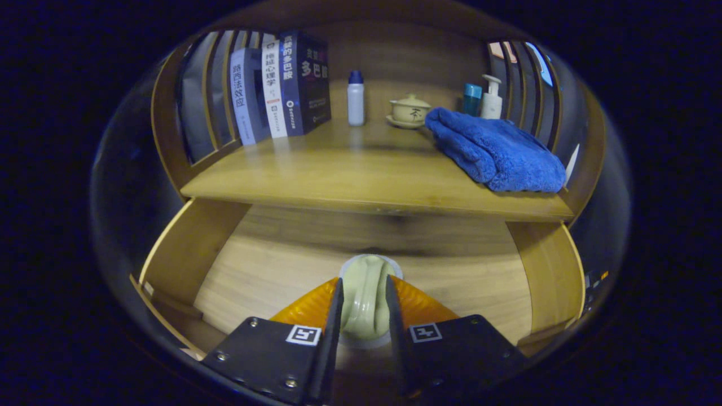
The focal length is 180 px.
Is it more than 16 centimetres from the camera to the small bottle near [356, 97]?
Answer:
yes
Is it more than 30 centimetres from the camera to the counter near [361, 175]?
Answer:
no
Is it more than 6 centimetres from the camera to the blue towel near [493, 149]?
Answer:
yes
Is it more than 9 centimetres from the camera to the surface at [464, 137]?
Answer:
yes
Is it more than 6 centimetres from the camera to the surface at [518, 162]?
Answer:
yes
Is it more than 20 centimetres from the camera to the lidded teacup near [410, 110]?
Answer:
yes
